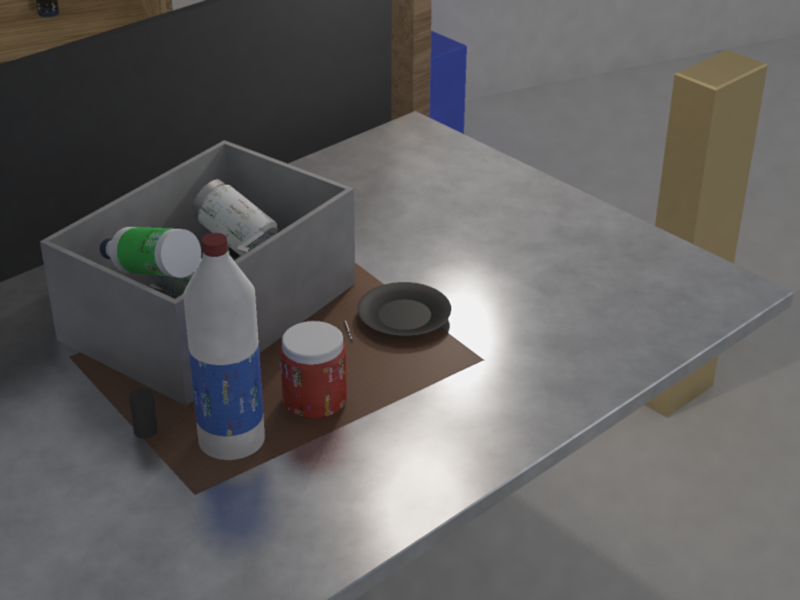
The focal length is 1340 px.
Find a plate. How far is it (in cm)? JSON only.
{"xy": [404, 308], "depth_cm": 203.7}
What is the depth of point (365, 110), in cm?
262.5
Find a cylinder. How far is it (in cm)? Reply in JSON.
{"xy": [143, 413], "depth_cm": 176.5}
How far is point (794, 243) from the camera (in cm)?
391.0
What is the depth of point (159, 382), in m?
1.860
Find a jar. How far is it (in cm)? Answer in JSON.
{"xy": [231, 215], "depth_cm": 200.7}
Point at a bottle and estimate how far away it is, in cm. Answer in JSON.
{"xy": [153, 251], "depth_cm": 180.2}
